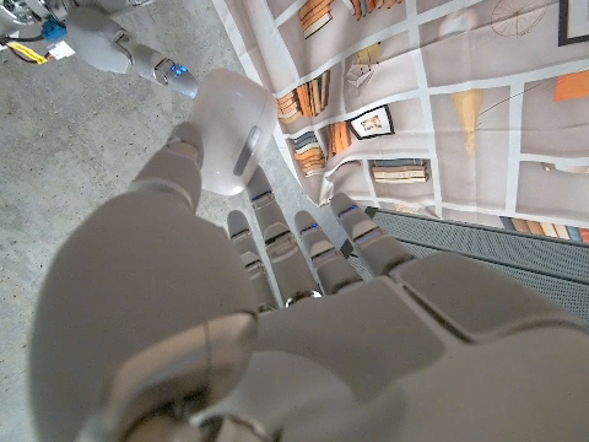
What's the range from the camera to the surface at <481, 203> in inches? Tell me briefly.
29.7 inches.
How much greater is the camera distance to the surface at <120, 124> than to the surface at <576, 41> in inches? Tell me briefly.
Roughly 7.5 inches.
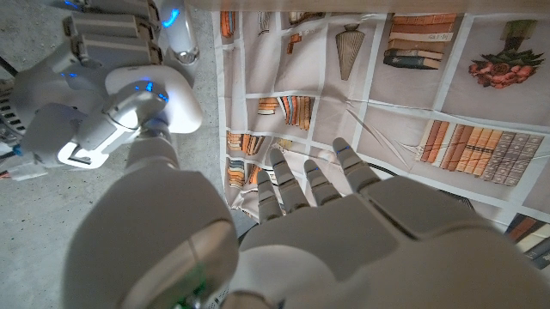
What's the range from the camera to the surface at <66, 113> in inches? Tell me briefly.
5.0 inches.
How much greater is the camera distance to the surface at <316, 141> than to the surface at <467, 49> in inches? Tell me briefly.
Roughly 9.8 inches.
